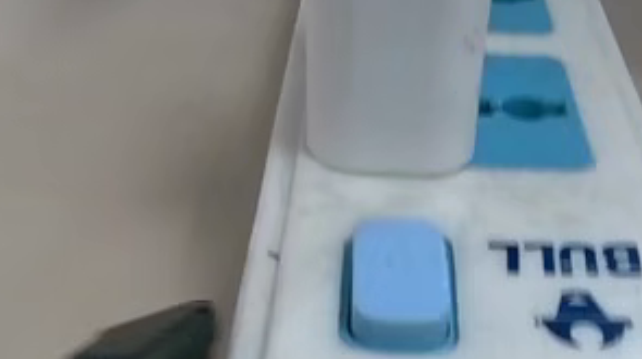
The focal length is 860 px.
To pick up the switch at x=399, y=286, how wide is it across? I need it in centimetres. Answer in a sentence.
A grasp on the switch at x=399, y=286 requires a jaw opening of about 1.3 cm.
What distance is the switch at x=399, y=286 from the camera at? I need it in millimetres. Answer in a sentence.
Seen from the camera, the switch at x=399, y=286 lies at a depth of 96 mm.
